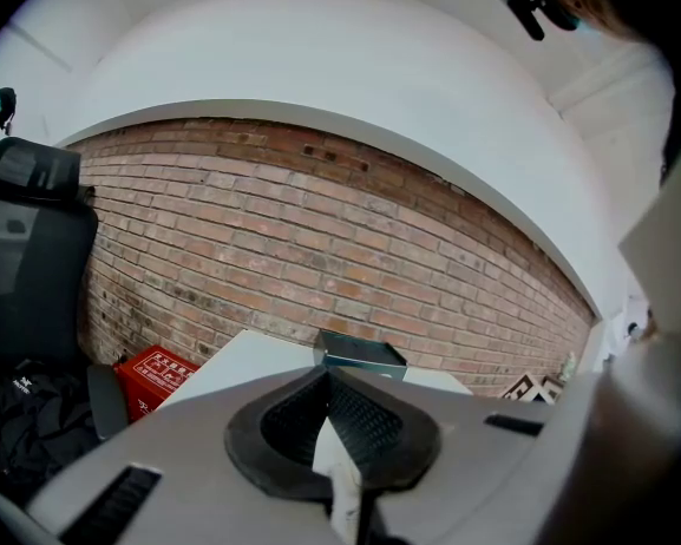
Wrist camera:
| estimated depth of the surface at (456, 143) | 443 mm |
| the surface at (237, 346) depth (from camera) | 413 mm |
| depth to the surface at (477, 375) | 662 mm |
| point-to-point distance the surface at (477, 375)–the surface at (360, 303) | 707 mm |
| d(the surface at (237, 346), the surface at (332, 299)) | 311 mm |
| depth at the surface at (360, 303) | 573 mm |
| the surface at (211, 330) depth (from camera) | 514 mm |
